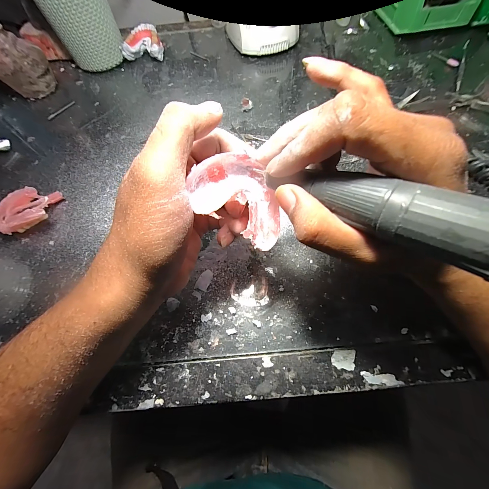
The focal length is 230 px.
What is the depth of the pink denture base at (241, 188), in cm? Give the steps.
Edge pixels: (251, 153), (252, 244)
Physical size ≈ 6.0 cm
Size in pixels = sqrt((252 - 251)^2 + (244 - 153)^2) = 91 px
Distance from the camera = focal length * physical size / size in pixels = 230 * 6.0 / 91 = 15.2 cm
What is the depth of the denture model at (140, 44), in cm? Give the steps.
Edge pixels: (121, 47), (163, 47)
Physical size ≈ 7.2 cm
Size in pixels = 163 - 121 = 42 px
Distance from the camera = focal length * physical size / size in pixels = 230 * 7.2 / 42 = 39.4 cm
